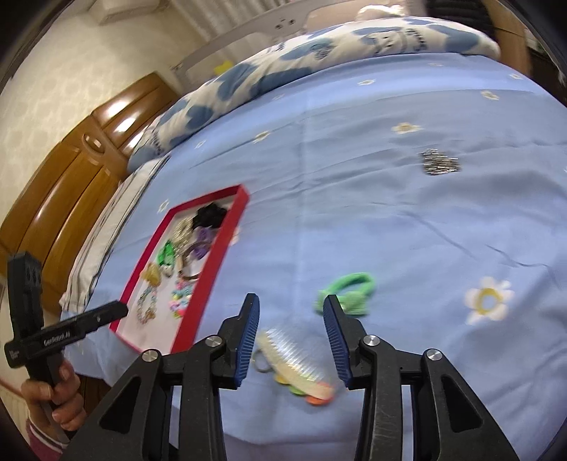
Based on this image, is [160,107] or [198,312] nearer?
[198,312]

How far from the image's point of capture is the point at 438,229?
178 millimetres

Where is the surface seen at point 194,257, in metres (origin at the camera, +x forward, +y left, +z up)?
(0.316, 0.145, -0.021)

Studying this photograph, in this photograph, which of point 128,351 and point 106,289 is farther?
point 106,289

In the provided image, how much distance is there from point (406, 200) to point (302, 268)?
14.0cm

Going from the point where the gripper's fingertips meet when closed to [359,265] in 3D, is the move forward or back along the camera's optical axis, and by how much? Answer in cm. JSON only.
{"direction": "forward", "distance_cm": 7.0}

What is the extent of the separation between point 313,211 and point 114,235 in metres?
0.733

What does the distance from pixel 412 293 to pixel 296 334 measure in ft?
0.353

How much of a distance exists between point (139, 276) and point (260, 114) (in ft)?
1.903

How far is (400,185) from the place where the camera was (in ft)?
0.765

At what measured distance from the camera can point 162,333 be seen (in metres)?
0.251

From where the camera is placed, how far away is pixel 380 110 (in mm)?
349

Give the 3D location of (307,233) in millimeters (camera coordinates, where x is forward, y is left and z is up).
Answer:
(252, -23, 12)

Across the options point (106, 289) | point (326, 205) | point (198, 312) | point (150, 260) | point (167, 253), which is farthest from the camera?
point (106, 289)

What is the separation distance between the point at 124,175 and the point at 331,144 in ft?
4.061

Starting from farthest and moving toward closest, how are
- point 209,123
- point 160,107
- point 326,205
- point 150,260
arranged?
1. point 160,107
2. point 209,123
3. point 150,260
4. point 326,205

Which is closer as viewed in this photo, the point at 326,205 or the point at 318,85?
the point at 326,205

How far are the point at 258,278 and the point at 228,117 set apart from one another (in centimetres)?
79.2

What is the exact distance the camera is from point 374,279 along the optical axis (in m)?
0.183

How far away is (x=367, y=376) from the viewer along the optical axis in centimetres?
6.4

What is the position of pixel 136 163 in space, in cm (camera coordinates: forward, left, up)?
(87.9, 78.8, 41.6)

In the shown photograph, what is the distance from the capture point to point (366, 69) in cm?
52.8

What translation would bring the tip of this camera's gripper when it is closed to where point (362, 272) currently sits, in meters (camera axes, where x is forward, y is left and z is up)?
(0.063, -0.068, 0.010)

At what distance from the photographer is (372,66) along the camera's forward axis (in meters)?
0.526

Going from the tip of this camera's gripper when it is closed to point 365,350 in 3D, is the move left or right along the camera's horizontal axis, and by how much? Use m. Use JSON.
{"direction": "right", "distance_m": 0.028}

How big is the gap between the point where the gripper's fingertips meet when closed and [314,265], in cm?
9.7

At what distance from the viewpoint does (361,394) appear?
127 mm
